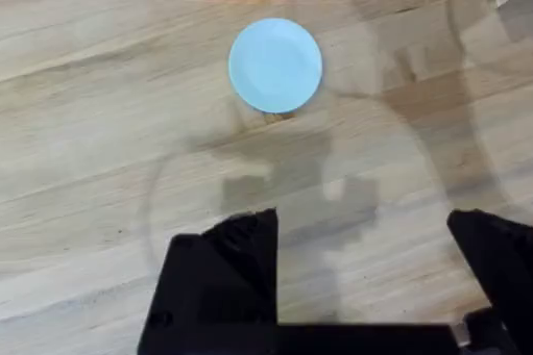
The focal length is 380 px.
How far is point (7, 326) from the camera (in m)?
0.467
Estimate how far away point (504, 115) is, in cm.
49.9
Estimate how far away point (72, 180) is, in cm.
46.3
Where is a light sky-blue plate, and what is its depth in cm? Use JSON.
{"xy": [274, 52], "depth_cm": 46.7}
